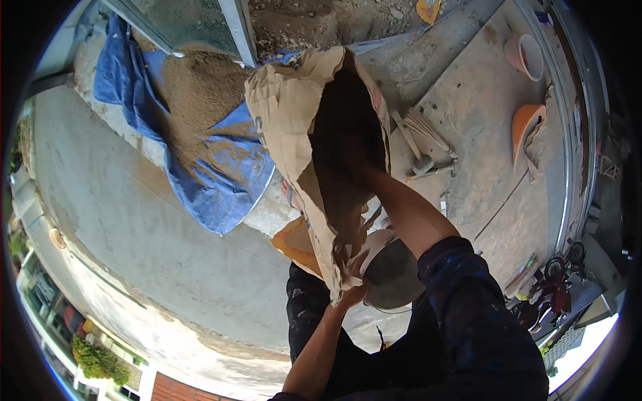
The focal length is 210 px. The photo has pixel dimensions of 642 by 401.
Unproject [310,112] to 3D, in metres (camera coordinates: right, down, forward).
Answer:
(-0.009, -0.074, 0.151)

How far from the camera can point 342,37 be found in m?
0.529

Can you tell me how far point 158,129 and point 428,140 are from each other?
115.1 centimetres

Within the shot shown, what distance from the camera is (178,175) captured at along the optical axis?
0.688 meters

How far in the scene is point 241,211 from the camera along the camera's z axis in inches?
31.74

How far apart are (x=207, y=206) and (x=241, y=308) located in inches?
37.14

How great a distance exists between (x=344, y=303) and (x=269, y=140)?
37.5 cm

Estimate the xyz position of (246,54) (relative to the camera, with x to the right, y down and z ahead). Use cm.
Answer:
(-21.2, -42.2, 43.5)

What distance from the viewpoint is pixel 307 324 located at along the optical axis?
1.334 ft

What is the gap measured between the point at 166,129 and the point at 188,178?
239mm

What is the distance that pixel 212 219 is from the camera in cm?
81.4

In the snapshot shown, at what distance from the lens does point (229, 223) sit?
0.850 m

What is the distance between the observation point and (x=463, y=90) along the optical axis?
615 millimetres

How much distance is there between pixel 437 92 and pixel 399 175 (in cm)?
39.3

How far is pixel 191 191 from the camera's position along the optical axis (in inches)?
28.67

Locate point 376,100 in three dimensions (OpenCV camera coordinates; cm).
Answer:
(8.5, -16.4, 28.6)

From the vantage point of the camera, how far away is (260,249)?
0.989m
